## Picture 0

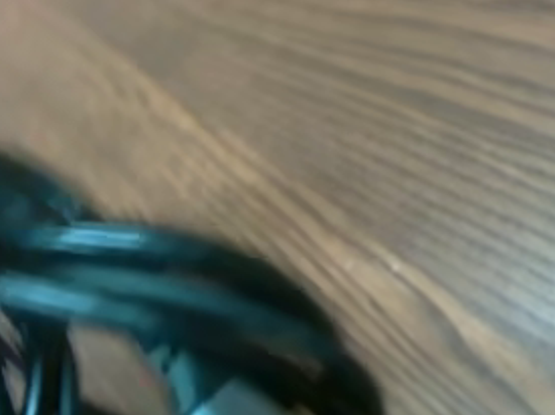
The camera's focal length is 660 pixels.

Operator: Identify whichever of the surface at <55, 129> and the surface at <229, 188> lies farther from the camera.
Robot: the surface at <55, 129>
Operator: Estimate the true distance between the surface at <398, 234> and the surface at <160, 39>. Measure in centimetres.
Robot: 17.9 centimetres
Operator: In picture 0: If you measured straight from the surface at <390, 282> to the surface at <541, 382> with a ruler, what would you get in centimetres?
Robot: 6.6 centimetres
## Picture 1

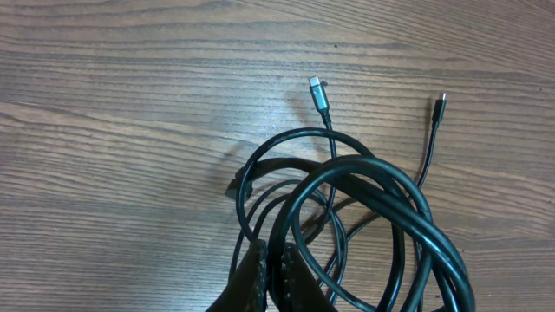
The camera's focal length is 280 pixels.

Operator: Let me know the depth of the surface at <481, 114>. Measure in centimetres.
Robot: 31.6 centimetres
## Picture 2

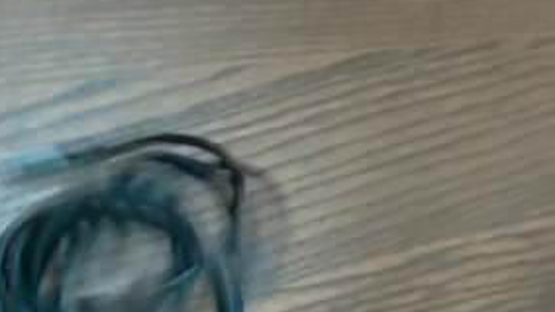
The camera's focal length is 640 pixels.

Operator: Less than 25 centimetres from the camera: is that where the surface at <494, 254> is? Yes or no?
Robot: no
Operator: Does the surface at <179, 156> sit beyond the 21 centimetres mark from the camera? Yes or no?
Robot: yes
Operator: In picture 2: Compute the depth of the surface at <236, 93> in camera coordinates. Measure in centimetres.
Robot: 34.4 centimetres
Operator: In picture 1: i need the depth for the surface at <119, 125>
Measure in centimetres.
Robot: 23.6 centimetres
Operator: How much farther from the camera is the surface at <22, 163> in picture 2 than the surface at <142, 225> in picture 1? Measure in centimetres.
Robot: 4.9 centimetres
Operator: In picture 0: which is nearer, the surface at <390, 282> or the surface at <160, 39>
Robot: the surface at <390, 282>
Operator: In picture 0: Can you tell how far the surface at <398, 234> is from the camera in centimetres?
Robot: 25.5 centimetres
